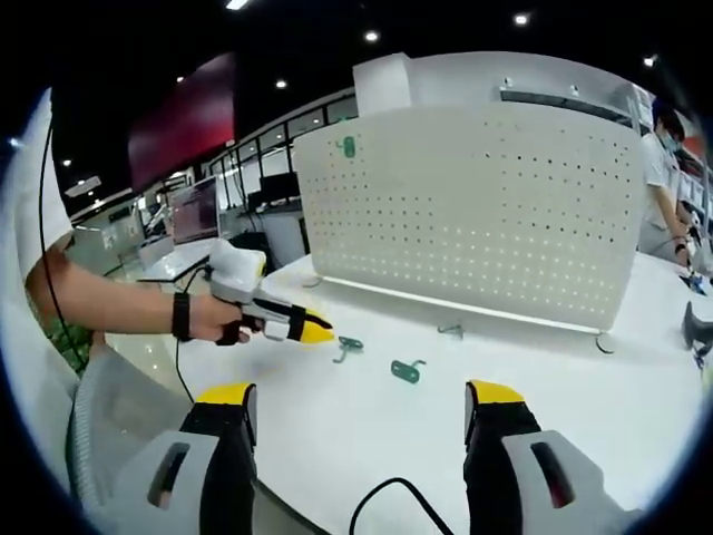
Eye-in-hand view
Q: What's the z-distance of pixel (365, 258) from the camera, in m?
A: 0.512m
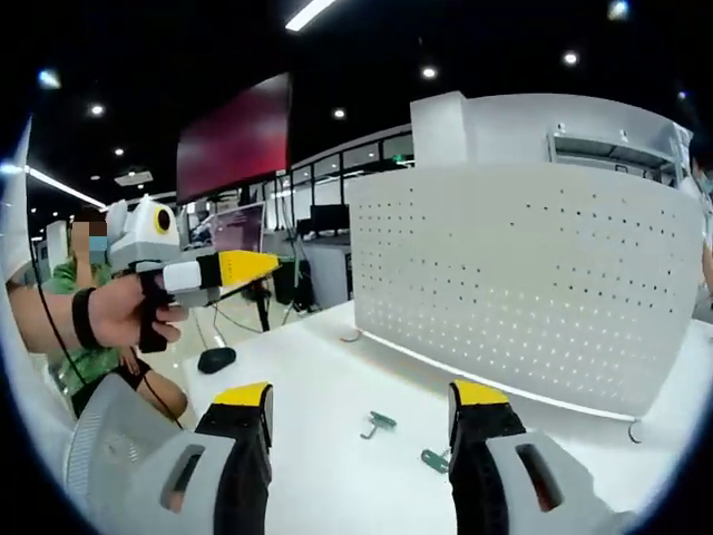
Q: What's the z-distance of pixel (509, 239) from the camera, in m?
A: 0.288m
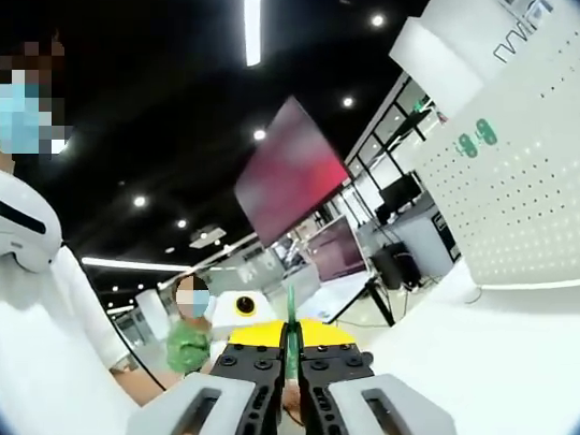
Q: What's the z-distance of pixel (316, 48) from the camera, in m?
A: 2.137m
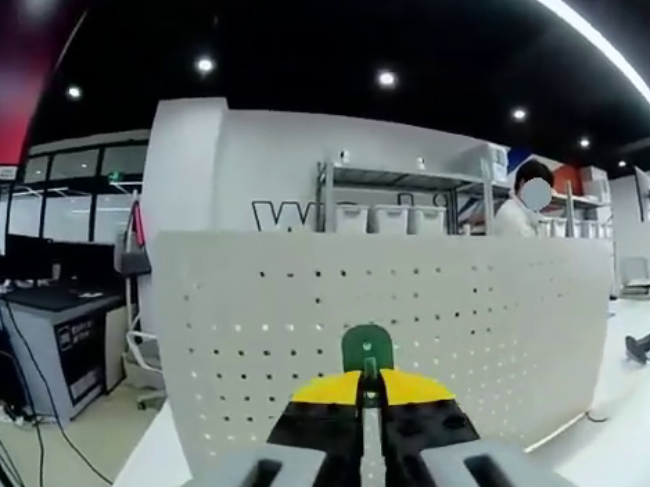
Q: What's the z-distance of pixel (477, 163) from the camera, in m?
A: 2.683m
